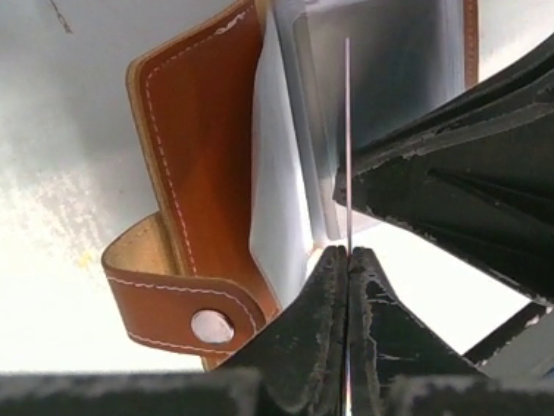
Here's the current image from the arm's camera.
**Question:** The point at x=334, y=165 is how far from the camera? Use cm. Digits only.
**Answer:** 21.9

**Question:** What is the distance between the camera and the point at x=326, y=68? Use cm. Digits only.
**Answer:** 20.2

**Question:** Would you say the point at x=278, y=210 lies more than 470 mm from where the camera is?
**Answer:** No

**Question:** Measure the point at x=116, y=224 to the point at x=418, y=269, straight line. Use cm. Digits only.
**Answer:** 14.6

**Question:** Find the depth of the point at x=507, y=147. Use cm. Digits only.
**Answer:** 17.7

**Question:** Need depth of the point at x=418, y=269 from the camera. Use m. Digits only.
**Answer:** 0.291

